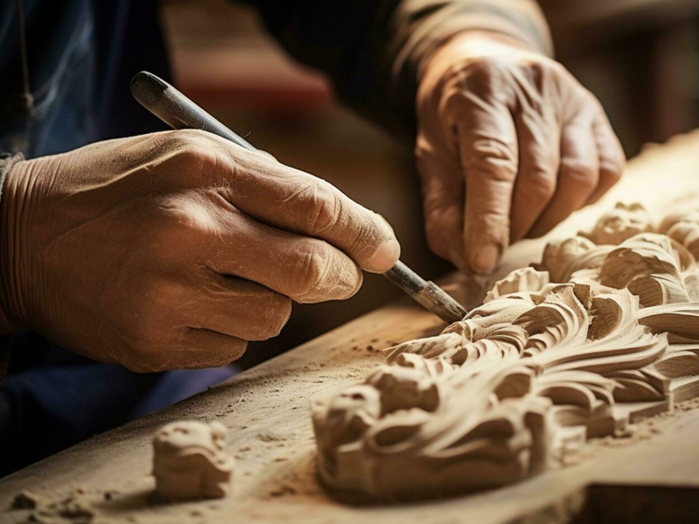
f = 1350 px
<question>Can the hand, opened 7 centimeters, get around the small carved wood block?</question>
<answer>Yep</answer>
<question>The small carved wood block is how far from the camera? (Unit: centimetres)</question>
<answer>47.1</answer>
<question>Taking depth into account, what's the distance between the chisel at (199, 119) and the carved leaf motif at (610, 336)? (Unit: centimetres)</question>
<answer>19.8</answer>
